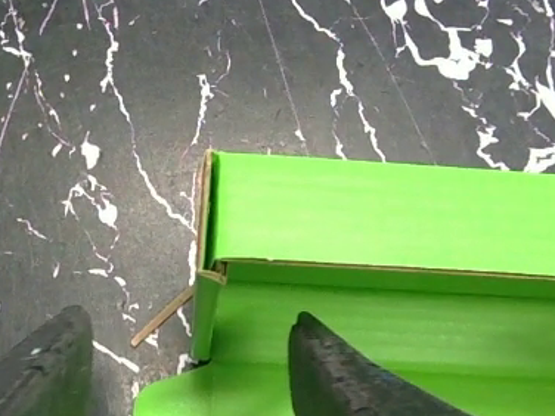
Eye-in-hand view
- Which of pixel (x=523, y=70) and pixel (x=105, y=335) is the camera farther from? Answer in JSON.
- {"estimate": "pixel (x=523, y=70)"}
- Pixel (x=406, y=263) from pixel (x=442, y=117), distance (cm)? Answer in JSON.
- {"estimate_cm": 12.7}
- I need to know which is nearer the camera, pixel (x=442, y=117) or pixel (x=197, y=376). Answer in JSON.
- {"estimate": "pixel (x=197, y=376)"}
